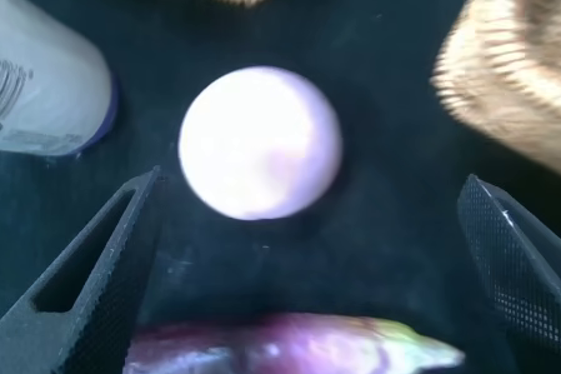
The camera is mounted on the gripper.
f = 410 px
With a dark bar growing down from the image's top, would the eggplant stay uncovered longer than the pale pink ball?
Yes.
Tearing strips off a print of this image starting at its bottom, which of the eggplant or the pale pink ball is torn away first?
The eggplant.
